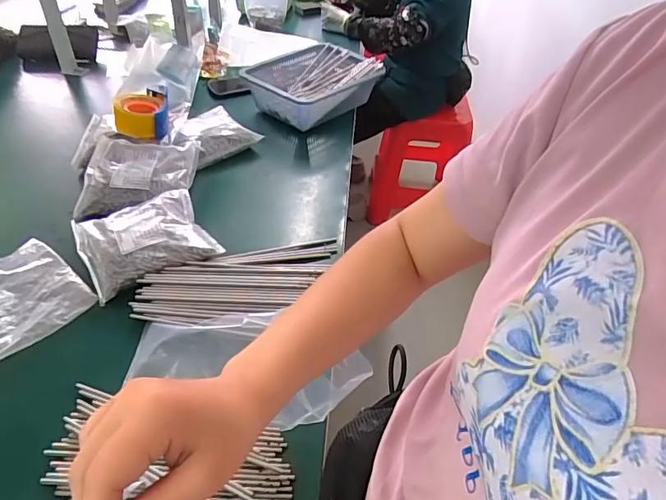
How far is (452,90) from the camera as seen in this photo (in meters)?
1.61

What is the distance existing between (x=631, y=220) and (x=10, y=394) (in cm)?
71.0

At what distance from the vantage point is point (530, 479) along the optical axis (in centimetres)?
20.9

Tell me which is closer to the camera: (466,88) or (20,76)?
(20,76)

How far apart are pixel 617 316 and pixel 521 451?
0.254ft

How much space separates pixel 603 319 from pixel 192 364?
0.52 metres

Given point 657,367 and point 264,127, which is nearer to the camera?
point 657,367

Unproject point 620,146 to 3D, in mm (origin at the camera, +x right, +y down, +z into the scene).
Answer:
(137, -49, 219)

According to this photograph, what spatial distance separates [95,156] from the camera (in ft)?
2.79

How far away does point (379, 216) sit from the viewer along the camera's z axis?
184.0 cm

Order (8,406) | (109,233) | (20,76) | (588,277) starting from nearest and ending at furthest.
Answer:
(588,277)
(8,406)
(109,233)
(20,76)

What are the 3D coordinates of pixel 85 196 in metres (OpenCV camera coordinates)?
(-0.421, -0.090, 0.785)

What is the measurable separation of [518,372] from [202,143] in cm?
81.0

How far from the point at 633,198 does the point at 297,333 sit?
208mm

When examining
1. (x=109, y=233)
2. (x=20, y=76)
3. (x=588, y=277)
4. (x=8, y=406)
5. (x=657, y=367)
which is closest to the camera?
(x=657, y=367)

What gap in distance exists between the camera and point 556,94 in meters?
0.26

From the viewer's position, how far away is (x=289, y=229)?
2.687 ft

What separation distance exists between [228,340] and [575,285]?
49.8 centimetres

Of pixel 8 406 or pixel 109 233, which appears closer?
pixel 8 406

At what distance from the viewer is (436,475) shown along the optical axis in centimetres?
33.1

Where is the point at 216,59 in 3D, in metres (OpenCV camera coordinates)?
(-0.308, -0.501, 1.215)

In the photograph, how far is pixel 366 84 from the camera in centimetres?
105.1

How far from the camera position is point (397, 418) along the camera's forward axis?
0.43 metres
